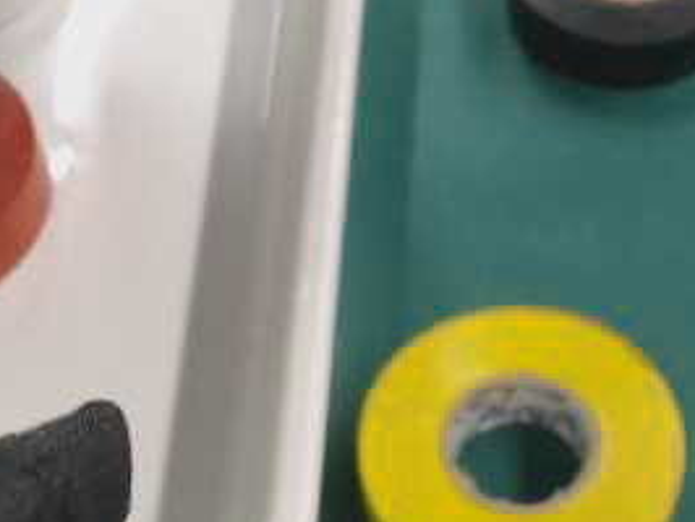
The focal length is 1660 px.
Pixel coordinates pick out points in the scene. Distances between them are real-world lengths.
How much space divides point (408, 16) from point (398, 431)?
0.482 feet

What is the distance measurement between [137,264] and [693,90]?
160mm

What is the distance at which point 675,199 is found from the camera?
0.439 metres

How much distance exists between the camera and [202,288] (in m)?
0.426

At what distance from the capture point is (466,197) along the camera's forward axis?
443mm

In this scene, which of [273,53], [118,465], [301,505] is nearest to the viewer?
[118,465]

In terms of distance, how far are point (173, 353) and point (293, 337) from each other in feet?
0.185

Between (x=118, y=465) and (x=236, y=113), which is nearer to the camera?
(x=118, y=465)

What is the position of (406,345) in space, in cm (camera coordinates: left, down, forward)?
(-1.5, 2.1, 41.6)

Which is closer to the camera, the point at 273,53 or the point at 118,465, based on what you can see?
the point at 118,465

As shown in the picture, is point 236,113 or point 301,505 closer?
point 301,505

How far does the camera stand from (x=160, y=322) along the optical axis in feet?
1.382

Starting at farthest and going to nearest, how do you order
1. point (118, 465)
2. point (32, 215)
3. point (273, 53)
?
point (273, 53) → point (32, 215) → point (118, 465)

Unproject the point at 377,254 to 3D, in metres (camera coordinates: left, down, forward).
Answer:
(-0.008, -0.002, 0.433)

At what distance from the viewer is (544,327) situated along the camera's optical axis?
0.396 metres

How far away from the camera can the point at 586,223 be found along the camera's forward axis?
435mm

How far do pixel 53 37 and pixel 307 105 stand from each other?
0.324ft

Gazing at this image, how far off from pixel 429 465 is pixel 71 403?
9.3 centimetres

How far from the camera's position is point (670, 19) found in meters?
0.451

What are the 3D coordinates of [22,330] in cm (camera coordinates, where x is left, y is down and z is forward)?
(8.2, 1.8, 42.2)

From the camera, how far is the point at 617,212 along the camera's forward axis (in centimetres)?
43.7

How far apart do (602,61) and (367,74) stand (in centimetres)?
6.5

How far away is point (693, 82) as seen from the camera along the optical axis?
0.462 metres
